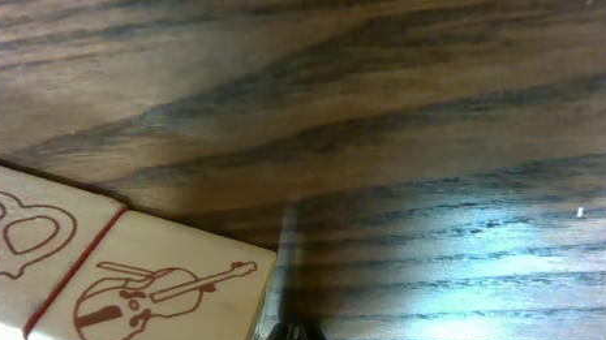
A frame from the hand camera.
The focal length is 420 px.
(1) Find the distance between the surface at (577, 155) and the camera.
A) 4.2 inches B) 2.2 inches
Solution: B
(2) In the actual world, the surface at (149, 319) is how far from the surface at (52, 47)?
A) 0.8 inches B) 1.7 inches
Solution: B
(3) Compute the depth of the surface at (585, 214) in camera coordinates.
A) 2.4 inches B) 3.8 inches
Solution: A
